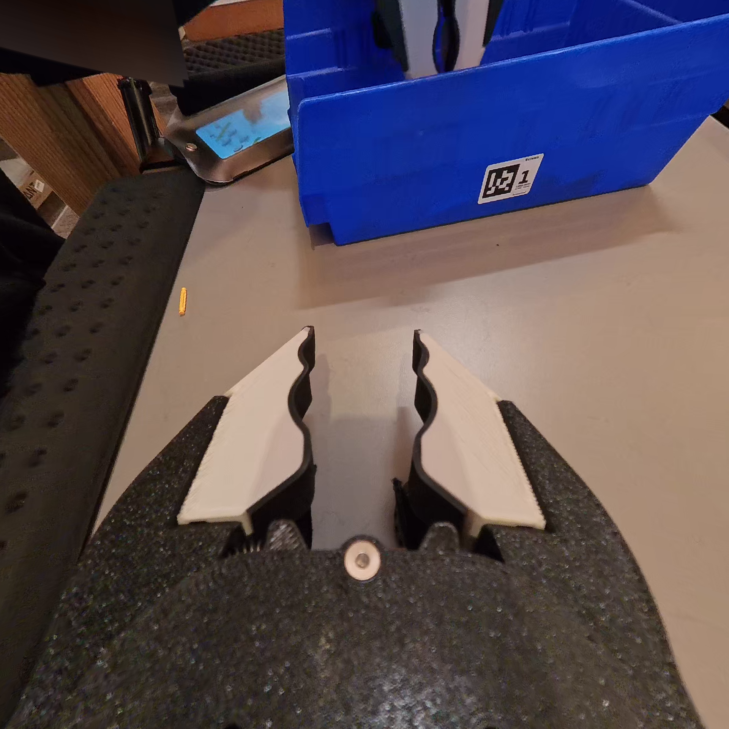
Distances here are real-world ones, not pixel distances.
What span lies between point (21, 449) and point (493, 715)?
0.24 meters

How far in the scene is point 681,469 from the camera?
15.0 centimetres

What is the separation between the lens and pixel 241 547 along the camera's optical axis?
0.06 meters

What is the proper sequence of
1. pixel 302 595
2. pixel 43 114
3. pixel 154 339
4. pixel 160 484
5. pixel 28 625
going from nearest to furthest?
pixel 302 595 < pixel 160 484 < pixel 28 625 < pixel 154 339 < pixel 43 114

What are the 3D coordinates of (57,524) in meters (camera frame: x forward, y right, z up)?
(0.152, -0.153, -0.080)

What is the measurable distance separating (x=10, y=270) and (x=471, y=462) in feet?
1.07

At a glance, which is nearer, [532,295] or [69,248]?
[532,295]

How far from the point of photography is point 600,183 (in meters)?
0.24

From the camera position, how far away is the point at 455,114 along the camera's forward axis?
0.17 meters

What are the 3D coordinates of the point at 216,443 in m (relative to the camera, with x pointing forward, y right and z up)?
(0.077, -0.038, -0.020)

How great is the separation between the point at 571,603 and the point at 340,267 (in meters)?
0.23

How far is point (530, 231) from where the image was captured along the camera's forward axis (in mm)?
240

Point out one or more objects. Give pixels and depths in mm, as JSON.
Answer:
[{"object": "black foam mat", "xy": [79, 315], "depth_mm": 212}, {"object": "grey table", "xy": [552, 355], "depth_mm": 187}, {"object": "white sticker", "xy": [508, 179], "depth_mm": 224}, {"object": "short yellow rod", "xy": [182, 301], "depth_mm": 235}, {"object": "blue bin", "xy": [394, 158], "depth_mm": 193}, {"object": "blue screen", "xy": [240, 130], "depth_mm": 327}]

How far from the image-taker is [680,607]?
0.413 ft

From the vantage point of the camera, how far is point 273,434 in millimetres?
80

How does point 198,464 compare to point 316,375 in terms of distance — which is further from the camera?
point 316,375

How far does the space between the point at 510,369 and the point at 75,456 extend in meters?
0.25

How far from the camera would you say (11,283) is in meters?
0.22
